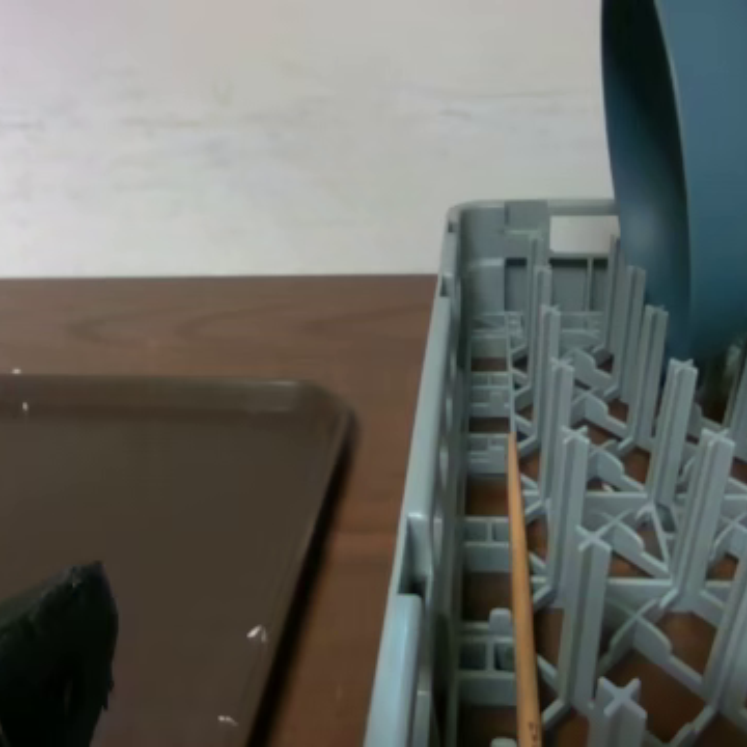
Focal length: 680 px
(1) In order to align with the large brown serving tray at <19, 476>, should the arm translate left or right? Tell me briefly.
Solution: My answer: left.
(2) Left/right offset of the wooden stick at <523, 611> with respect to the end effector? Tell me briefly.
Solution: Close to 36 millimetres to the right.
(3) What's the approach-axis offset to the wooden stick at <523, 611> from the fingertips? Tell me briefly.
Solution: 131 millimetres along the approach axis.
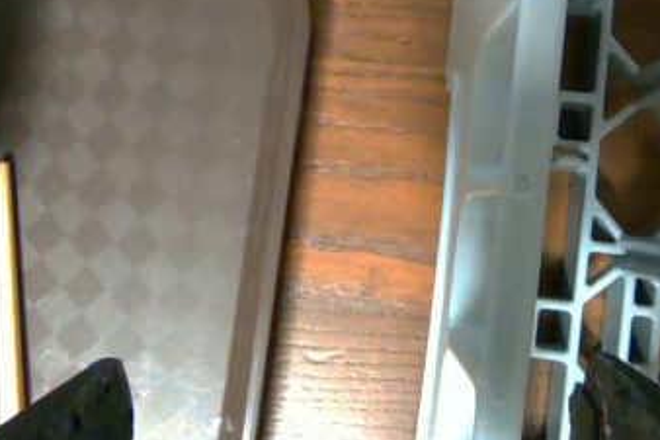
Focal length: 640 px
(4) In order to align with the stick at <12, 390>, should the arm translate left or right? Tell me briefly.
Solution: My answer: left.
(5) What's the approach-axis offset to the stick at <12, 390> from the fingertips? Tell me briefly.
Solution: 102 millimetres along the approach axis.
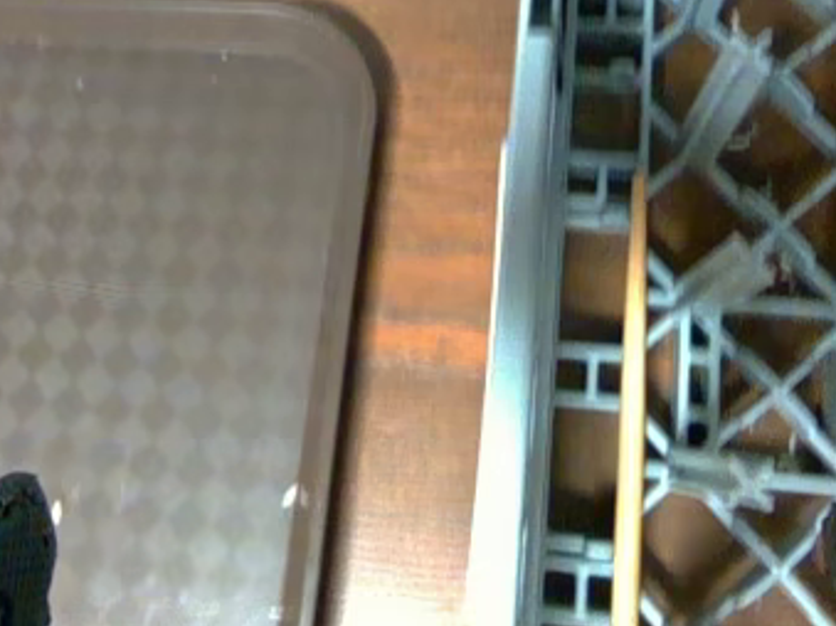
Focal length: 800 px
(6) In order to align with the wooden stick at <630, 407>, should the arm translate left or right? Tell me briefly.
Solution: My answer: right.
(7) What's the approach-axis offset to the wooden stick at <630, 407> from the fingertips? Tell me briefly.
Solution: 139 millimetres along the approach axis.
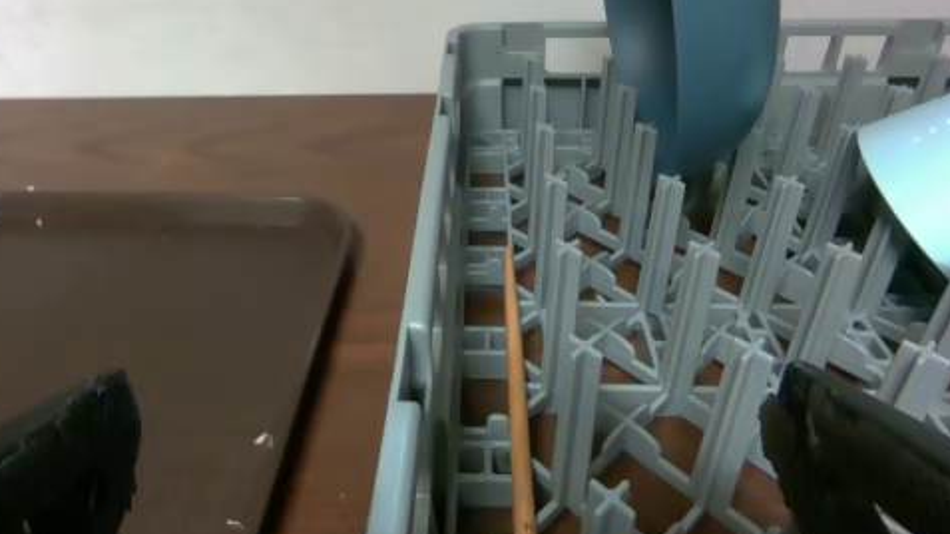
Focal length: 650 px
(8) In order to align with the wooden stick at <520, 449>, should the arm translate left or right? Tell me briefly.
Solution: My answer: right.
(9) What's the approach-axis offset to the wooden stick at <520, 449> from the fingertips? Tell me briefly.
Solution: 117 millimetres along the approach axis.
